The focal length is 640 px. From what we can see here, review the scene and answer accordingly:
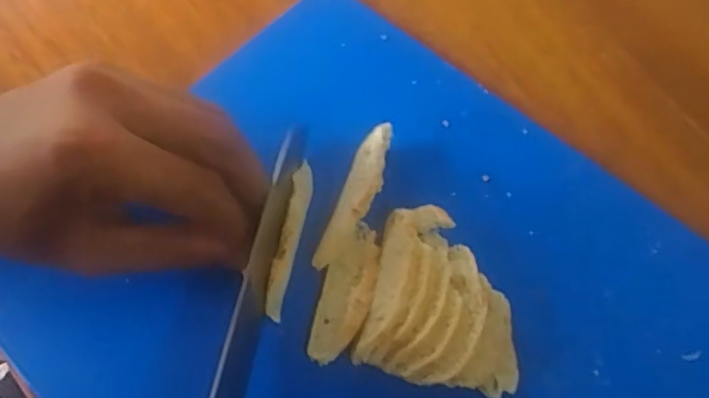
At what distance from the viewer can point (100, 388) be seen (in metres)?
0.272

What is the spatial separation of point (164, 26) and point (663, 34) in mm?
268

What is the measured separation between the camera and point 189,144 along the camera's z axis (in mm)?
235

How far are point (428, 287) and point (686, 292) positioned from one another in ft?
0.364

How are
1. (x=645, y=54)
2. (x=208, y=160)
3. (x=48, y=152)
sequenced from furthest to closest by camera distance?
1. (x=645, y=54)
2. (x=208, y=160)
3. (x=48, y=152)

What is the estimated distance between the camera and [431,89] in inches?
12.72

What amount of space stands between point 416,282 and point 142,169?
0.369 ft

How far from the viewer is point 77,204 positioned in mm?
227

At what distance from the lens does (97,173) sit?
0.714ft

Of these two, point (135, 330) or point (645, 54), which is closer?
point (135, 330)

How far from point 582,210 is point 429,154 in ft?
0.240

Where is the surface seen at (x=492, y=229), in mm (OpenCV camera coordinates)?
(62, 14, 288)

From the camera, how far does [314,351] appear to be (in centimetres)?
26.2

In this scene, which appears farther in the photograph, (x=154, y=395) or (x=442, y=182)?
(x=442, y=182)

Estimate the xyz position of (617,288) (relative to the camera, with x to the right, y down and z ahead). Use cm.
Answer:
(11.2, 3.8, 27.3)

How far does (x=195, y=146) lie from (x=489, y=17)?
0.192m

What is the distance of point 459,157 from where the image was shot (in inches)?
11.97

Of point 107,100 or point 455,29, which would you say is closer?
point 107,100

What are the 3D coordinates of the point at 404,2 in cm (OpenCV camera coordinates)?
(2.8, -10.9, 35.7)

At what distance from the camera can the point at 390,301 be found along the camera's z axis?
0.255 metres

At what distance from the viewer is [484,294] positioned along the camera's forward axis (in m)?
0.259

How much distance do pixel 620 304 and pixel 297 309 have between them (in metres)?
0.136

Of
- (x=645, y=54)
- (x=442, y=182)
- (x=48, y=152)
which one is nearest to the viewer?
(x=48, y=152)
